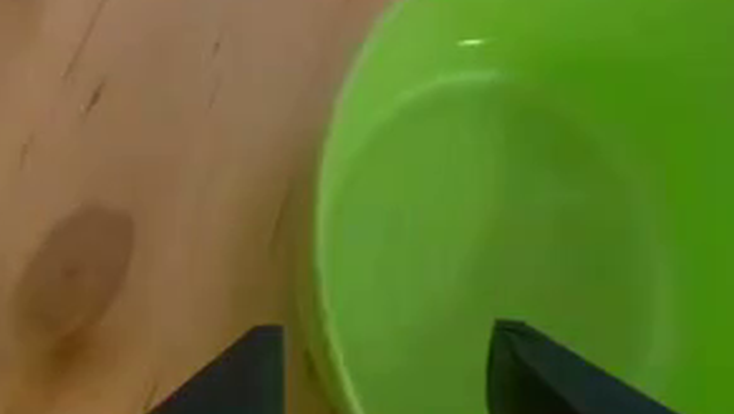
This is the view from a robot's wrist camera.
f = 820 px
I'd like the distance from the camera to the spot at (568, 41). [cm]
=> 17.3 centimetres
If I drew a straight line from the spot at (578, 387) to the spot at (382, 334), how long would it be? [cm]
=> 7.8 centimetres
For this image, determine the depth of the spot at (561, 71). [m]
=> 0.178 metres
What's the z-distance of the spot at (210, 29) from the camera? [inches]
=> 6.3 inches
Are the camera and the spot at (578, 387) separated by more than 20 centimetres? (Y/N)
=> N
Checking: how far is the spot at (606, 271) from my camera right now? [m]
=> 0.182 metres
